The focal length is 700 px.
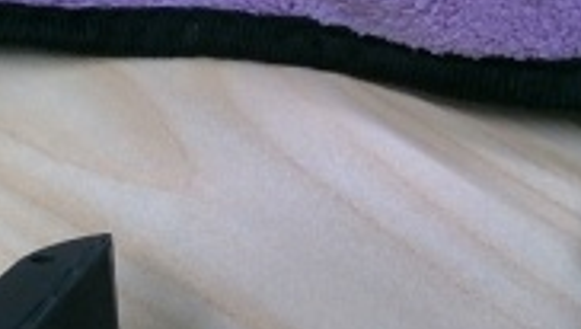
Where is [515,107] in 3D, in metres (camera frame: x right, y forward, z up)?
(0.040, 0.124, 0.010)

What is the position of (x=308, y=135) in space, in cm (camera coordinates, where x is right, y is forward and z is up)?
(0.3, 12.2, 0.5)

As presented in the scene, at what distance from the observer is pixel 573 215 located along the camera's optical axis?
0.112 metres

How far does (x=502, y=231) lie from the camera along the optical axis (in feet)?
0.365

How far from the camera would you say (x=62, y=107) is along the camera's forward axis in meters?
0.127

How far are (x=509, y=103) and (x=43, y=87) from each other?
8.4 centimetres

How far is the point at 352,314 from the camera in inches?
4.11

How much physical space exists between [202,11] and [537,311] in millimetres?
79

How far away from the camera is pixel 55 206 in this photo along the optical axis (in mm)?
116

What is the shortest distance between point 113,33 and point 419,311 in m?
0.075

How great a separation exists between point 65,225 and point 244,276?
0.031 meters

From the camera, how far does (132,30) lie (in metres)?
0.132

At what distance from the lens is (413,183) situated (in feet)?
0.382

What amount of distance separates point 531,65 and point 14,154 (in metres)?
0.089

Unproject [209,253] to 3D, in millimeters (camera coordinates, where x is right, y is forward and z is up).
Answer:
(-13, 111, -14)

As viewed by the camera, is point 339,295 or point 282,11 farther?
point 282,11

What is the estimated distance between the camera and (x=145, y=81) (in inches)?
5.11

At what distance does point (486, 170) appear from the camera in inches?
4.62
